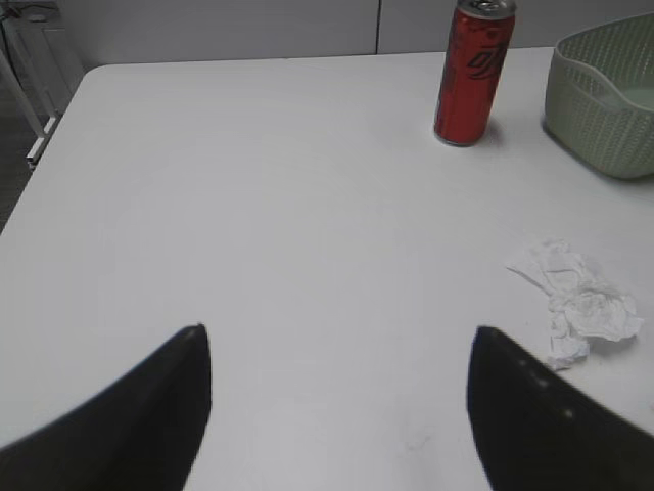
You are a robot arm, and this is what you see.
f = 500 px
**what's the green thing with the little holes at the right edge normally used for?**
holding or storing things

**Say the depth of pixel <547, 420>. Give it in inches.**
approximately 3 in

**In this picture, how far from the camera is pixel <148, 265> in inches?**
approximately 18 in

**The basket seen at <593, 97> vs pixel <247, 96>, which is nearer the lens?**
the basket seen at <593, 97>

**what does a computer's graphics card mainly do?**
renders images for the display

**Could you estimate how much farther pixel <123, 230> is from the camera than pixel <391, 381> in inches?**
approximately 4 in

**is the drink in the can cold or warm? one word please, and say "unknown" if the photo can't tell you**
unknown

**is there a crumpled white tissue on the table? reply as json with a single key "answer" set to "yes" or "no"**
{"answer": "yes"}

